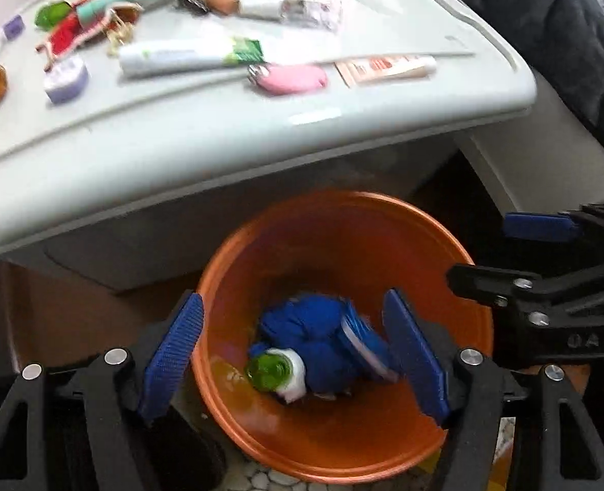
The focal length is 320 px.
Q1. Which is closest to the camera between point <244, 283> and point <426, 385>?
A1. point <426, 385>

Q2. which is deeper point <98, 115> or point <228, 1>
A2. point <228, 1>

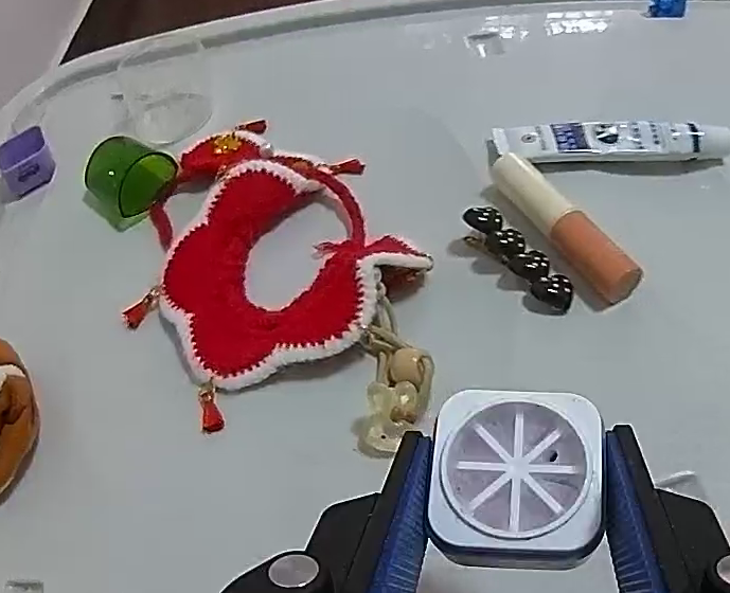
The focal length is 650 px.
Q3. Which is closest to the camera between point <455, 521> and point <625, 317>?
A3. point <455, 521>

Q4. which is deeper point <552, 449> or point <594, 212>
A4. point <594, 212>

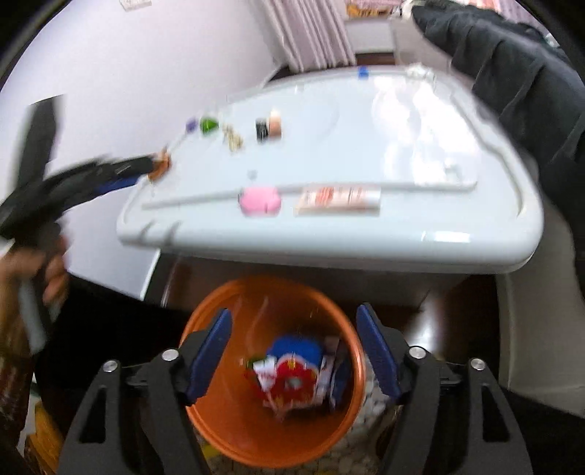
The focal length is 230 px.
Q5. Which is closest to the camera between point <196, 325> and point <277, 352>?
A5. point <196, 325>

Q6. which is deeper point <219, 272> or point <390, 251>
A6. point <219, 272>

